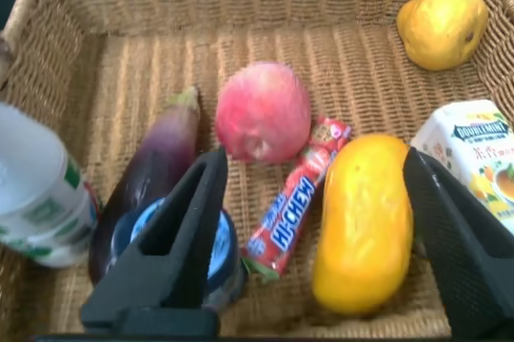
If the gripper ignored the item closer to the image's bottom edge, which of the mango at <364, 223> or the eggplant at <157, 166> would it pick?
Answer: the eggplant
If the image is rotated 180 degrees, which side of the mango at <364, 223> does the eggplant at <157, 166> end up on: left or right?
Answer: right
If the mango at <364, 223> is towed to the right on screen, is it being pulled toward the eggplant at <157, 166>?
Answer: no
If you crop this photo a little at a time from the top edge, which of the pear at <442, 28> or the mango at <364, 223> gets cut off first?
Answer: the pear
After a left-right mirror of this image, would the pear at <442, 28> sit in the left or right half?
Answer: left
If this photo were rotated 90 degrees clockwise, would the pear at <442, 28> end up nearer the bottom or top?
Answer: bottom
